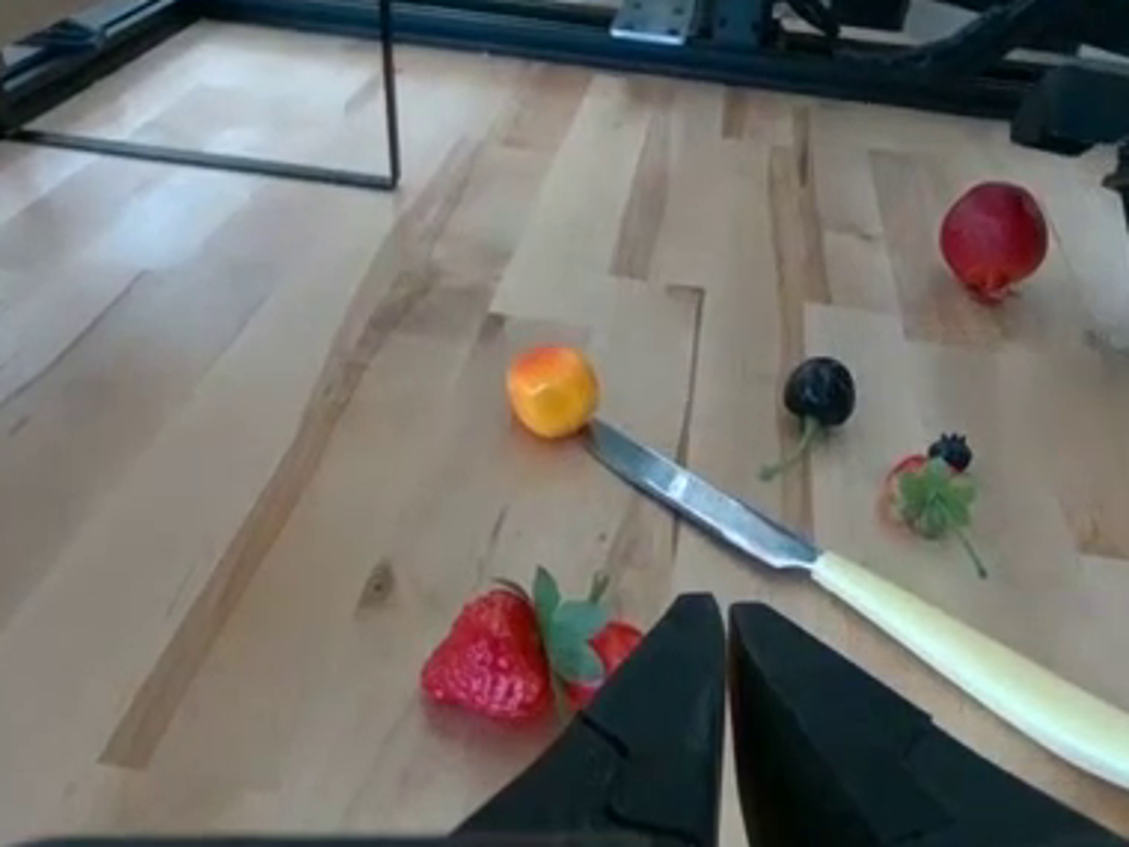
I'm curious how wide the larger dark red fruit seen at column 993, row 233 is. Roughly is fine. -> Approximately 5 centimetres.
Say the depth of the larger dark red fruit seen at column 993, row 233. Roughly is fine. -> About 43 centimetres from the camera.
